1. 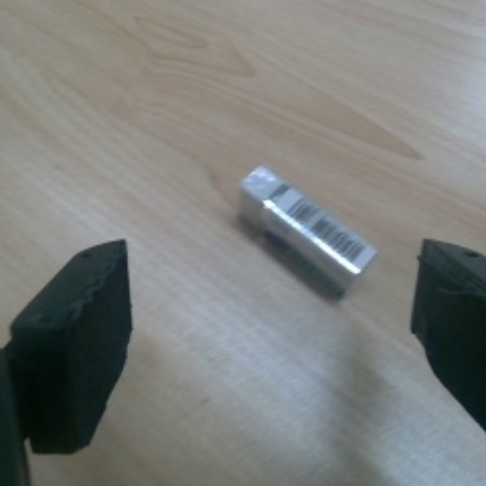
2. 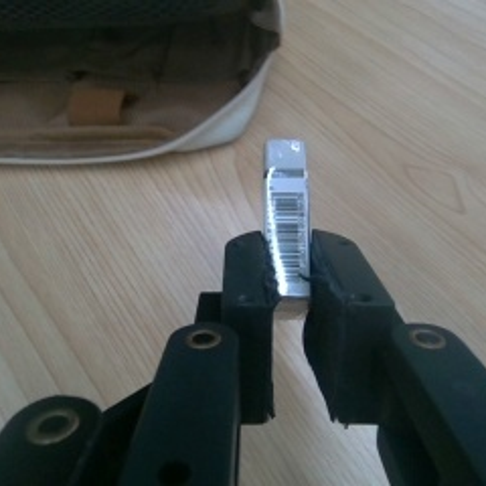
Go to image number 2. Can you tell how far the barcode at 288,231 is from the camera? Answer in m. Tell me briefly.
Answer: The range from the camera to the barcode at 288,231 is 0.096 m.
